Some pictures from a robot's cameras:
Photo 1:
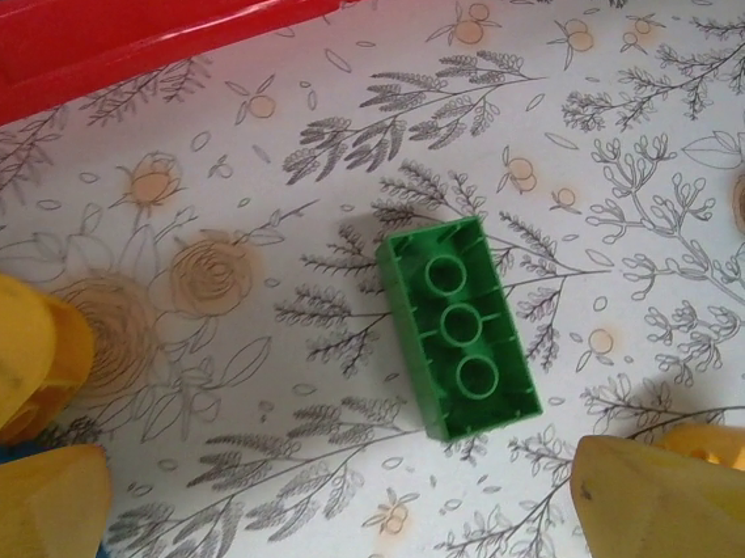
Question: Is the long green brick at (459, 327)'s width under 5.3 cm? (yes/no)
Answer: yes

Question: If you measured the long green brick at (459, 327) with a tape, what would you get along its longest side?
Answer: 6.4 cm

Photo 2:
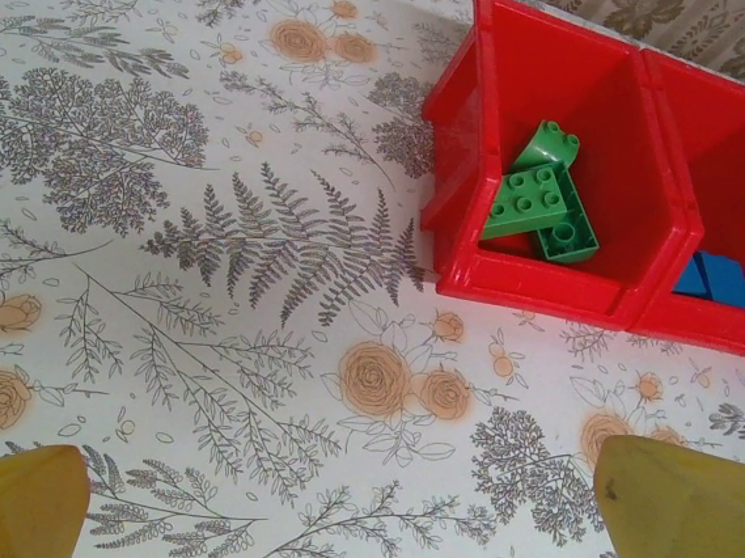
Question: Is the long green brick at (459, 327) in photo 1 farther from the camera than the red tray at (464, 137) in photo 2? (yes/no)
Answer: no

